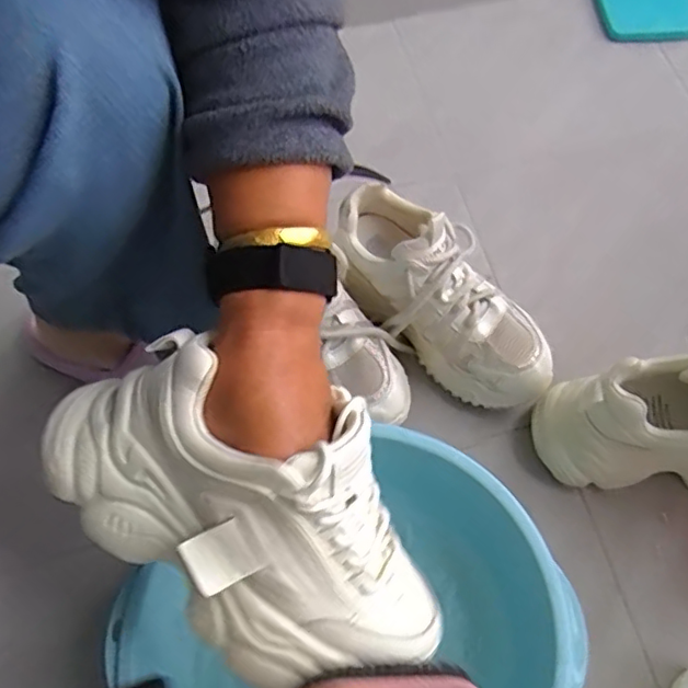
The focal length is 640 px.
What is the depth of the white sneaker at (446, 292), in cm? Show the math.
Edges: (342, 202), (545, 392)
True size parallel to the image plane: about 23.6 cm
Apparent size = sqrt((545 - 342)^2 + (392 - 202)^2) = 278 px
Depth = focal length * true size / apparent size = 640 * 23.6 / 278 = 54.3 cm
